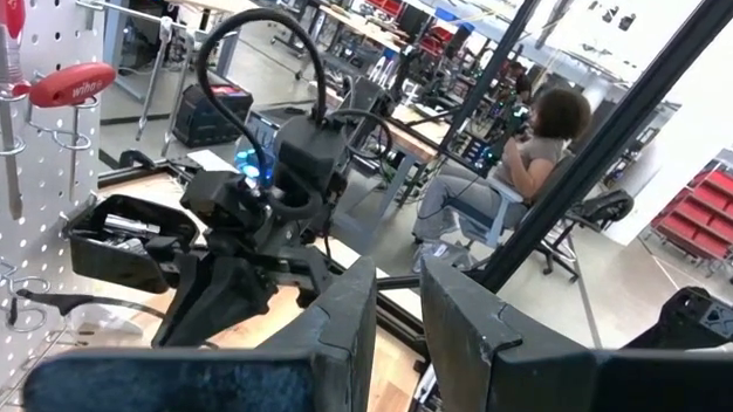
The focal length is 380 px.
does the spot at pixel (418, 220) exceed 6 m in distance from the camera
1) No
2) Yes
1
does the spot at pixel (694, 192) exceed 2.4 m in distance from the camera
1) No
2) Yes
2
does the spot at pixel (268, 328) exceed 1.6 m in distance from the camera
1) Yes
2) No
2
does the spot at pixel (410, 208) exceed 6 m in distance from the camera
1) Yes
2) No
2
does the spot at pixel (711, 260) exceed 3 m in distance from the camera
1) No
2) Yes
2
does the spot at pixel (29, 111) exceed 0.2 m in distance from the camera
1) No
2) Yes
2
